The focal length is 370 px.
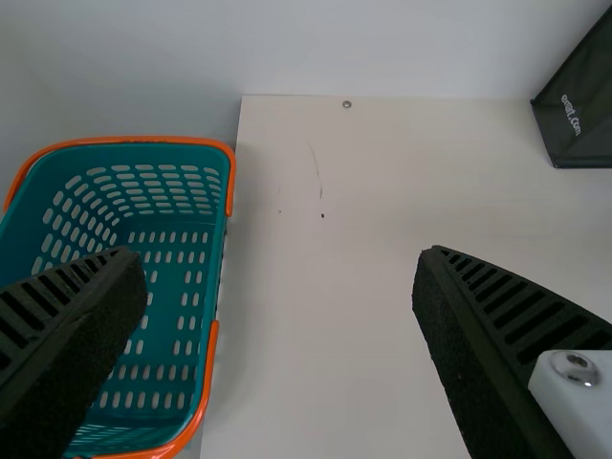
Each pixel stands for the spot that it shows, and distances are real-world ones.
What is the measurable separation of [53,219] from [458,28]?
588mm

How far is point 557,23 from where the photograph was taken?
0.504 m

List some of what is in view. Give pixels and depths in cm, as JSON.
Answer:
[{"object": "teal basket", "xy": [159, 334], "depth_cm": 50.5}]

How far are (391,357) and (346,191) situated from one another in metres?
0.225

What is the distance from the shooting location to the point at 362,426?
1.273 ft

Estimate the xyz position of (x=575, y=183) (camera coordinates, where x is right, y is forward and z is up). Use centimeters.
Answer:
(39.0, 53.5, 5.9)

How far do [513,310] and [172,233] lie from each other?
558 millimetres

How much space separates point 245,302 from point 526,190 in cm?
42.0

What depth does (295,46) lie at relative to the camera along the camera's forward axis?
53.5cm

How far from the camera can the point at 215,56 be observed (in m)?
0.551

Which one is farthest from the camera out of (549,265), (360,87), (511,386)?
(360,87)

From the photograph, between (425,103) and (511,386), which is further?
(425,103)

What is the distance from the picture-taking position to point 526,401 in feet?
0.215

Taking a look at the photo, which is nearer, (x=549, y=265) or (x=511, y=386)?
(x=511, y=386)

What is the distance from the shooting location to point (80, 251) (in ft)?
1.647

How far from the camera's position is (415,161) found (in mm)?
551

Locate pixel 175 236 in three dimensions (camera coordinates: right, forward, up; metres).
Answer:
(-0.202, 0.578, -0.020)

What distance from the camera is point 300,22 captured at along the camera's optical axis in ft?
1.652
